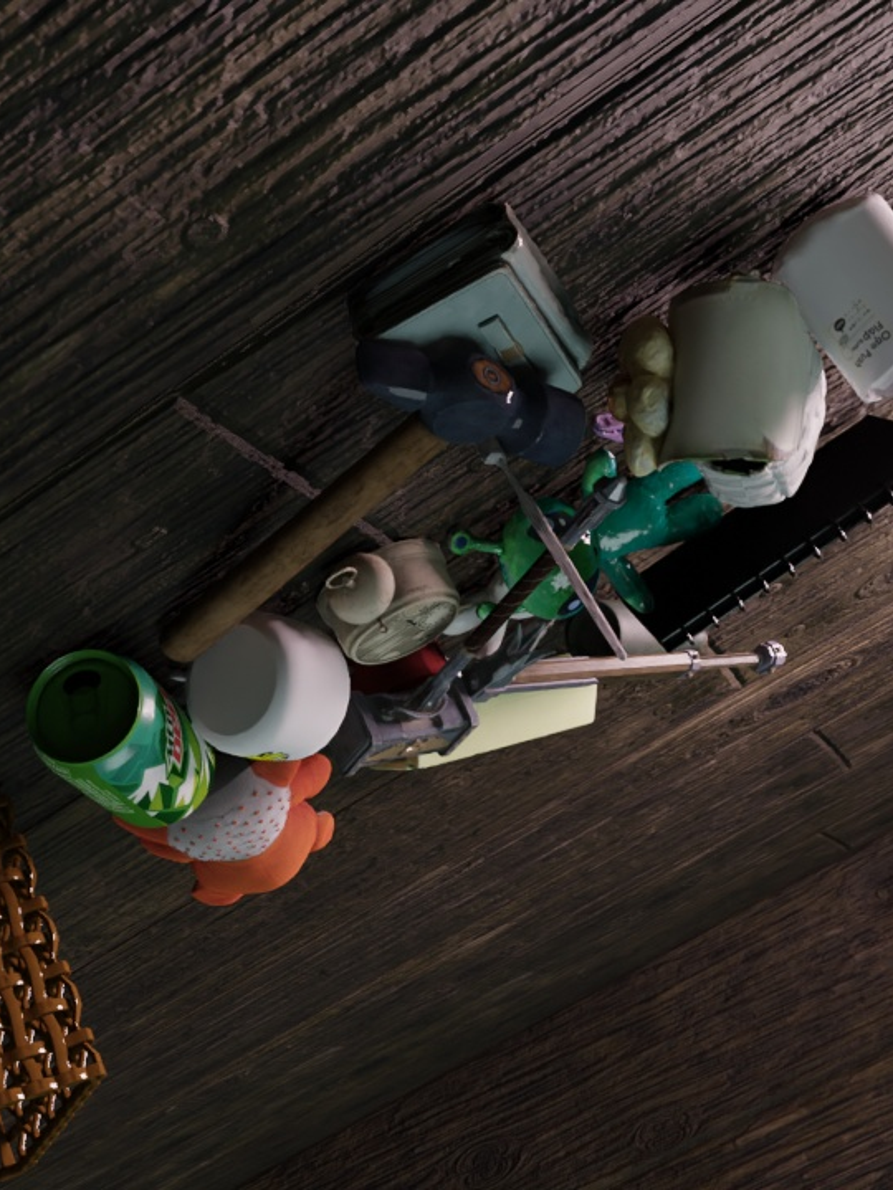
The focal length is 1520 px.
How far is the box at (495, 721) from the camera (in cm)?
129.2
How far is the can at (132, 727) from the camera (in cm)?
97.3
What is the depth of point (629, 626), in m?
1.240
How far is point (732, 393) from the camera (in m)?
0.841
